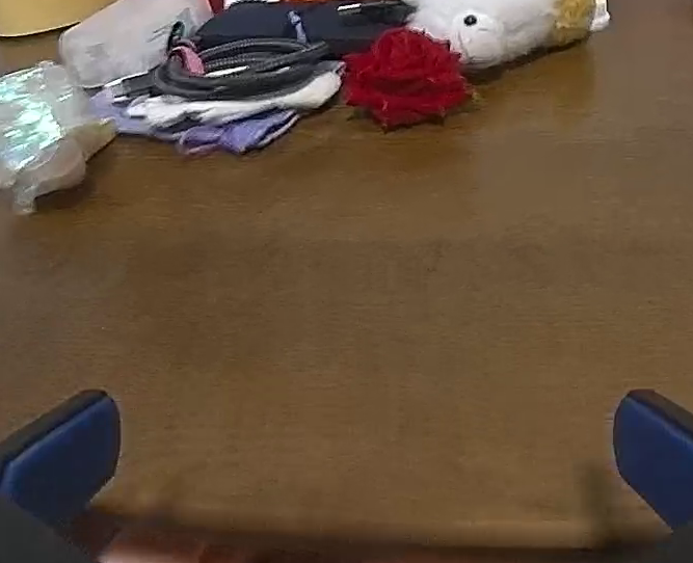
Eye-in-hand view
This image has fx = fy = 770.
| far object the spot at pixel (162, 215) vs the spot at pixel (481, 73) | spot at pixel (481, 73) |
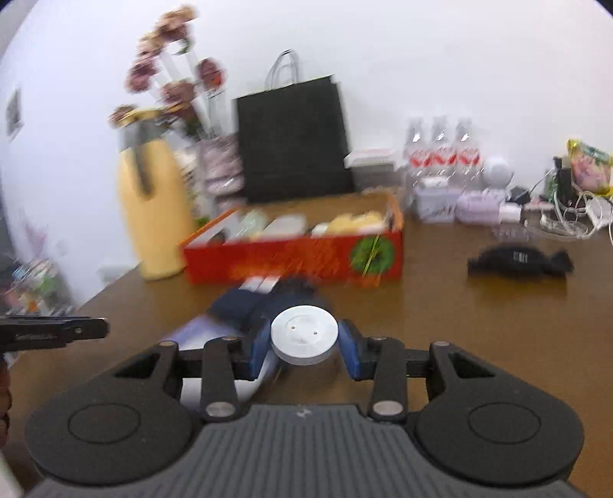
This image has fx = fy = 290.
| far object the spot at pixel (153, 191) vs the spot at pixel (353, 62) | spot at pixel (353, 62) |
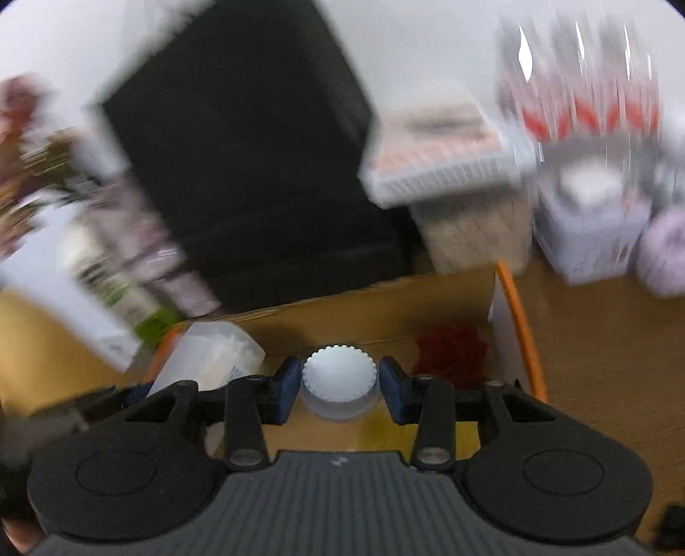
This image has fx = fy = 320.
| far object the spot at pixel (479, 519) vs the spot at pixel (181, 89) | spot at pixel (181, 89) |
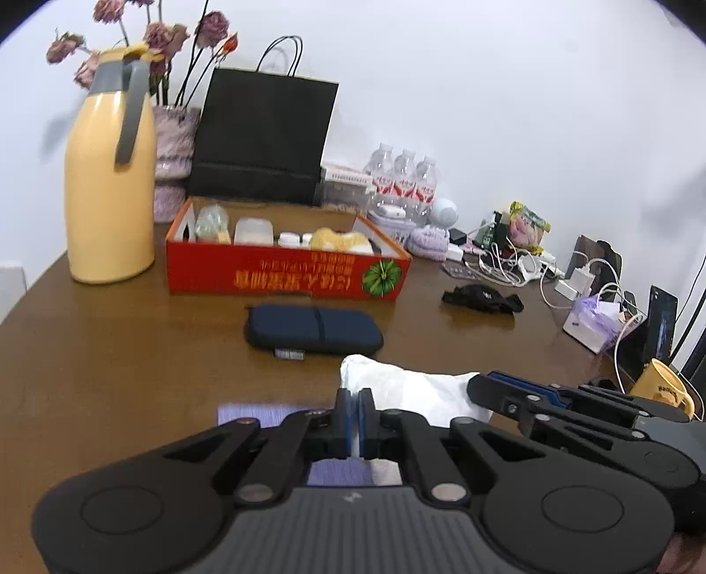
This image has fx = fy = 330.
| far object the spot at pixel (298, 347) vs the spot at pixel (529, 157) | spot at pixel (529, 157) |
